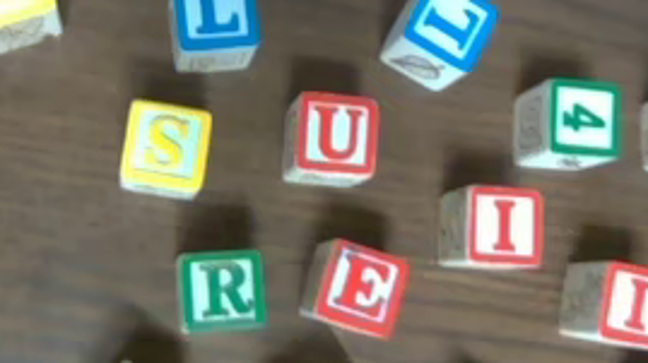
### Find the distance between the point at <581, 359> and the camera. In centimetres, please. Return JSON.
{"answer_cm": 34.2}

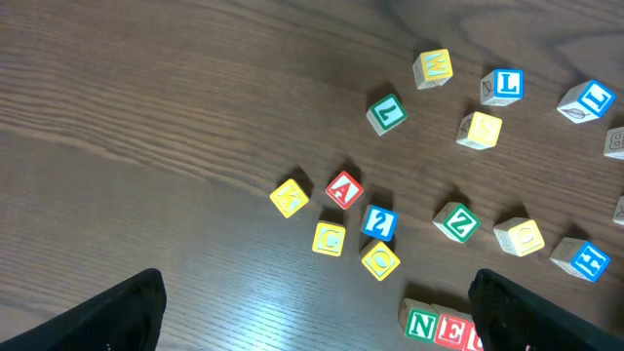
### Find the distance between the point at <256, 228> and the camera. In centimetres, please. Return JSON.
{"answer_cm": 35.6}

